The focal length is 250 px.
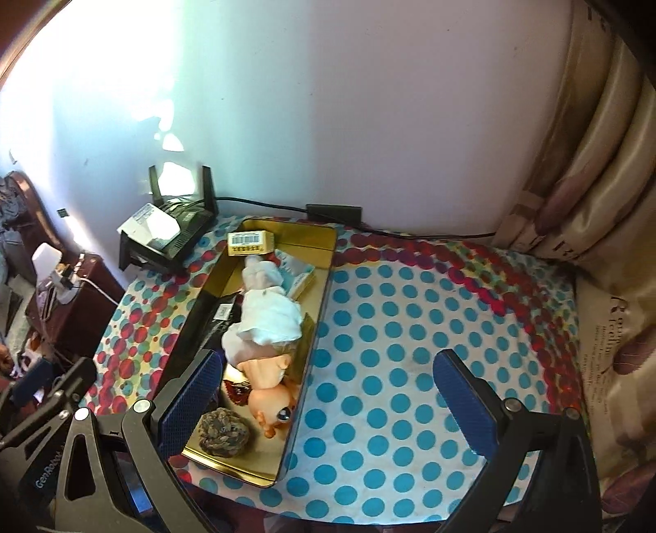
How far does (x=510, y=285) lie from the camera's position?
35.2 centimetres

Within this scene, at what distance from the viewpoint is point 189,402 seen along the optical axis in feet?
0.24

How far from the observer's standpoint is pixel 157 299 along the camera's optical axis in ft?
1.10

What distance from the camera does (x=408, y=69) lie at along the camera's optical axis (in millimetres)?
233

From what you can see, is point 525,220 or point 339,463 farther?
point 525,220

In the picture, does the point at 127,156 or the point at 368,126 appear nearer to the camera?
the point at 368,126

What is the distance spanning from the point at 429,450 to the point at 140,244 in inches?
17.31

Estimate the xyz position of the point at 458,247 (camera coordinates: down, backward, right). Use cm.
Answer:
(-5.6, -41.2, 23.8)

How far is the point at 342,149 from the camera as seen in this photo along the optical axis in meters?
0.35

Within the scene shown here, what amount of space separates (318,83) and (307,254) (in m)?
0.26

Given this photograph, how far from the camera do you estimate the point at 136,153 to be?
1.188 ft

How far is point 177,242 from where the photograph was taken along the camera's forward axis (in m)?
0.37

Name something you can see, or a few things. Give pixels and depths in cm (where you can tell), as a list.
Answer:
- gold tray (316,324)
- doll (275,400): 20.7 cm
- yellow barcoded box (250,243): 30.4 cm
- white box (164,230): 34.3 cm

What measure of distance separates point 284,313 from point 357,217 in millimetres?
261

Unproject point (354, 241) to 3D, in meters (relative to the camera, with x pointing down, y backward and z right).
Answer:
(-0.062, -0.414, 0.044)

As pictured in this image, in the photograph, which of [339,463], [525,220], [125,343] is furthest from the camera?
[525,220]

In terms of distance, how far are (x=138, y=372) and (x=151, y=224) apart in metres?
0.25

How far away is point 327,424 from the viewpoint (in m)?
0.24
